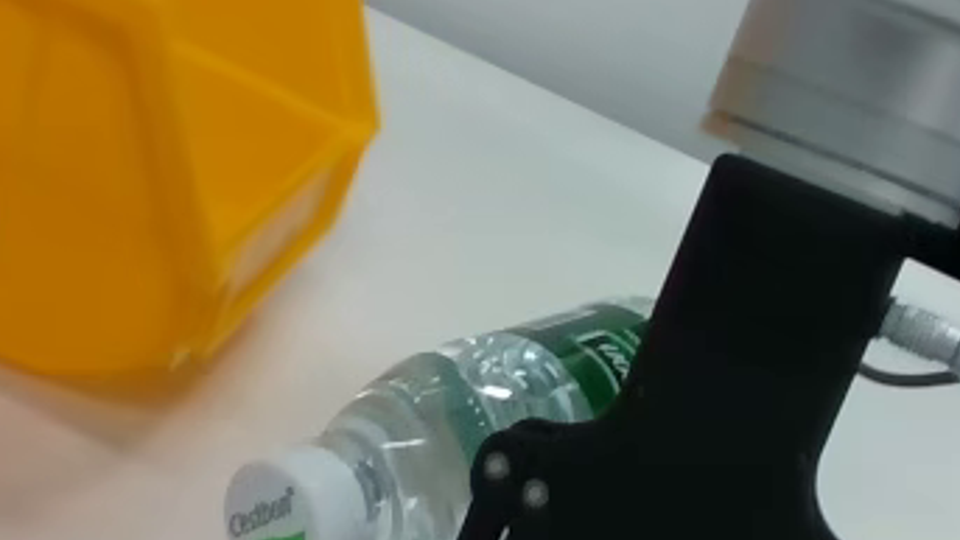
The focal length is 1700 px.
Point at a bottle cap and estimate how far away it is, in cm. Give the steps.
Pixel: (298, 510)
Endpoints: (231, 539), (364, 495)
Span in the image = sqrt((364 - 231)^2 + (539 - 495)^2) = 140 px
Real span ≈ 3.2 cm
Depth = focal length * real span / span in the image = 1700 * 3.2 / 140 = 38.9 cm
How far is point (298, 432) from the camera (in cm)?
49.1
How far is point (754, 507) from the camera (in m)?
0.32
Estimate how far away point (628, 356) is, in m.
0.48
